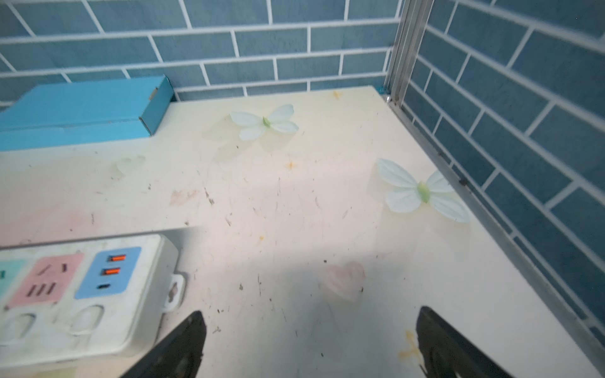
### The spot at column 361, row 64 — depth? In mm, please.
Its depth is about 405 mm.

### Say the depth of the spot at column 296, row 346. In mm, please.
It's roughly 155 mm from the lens.

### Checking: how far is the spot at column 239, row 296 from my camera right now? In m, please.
Maybe 0.176 m.

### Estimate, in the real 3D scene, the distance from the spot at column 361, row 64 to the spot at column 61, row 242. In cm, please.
About 48.5 cm, straight-line.

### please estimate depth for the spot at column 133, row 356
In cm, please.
14.7 cm from the camera.

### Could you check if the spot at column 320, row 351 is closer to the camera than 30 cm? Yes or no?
Yes.

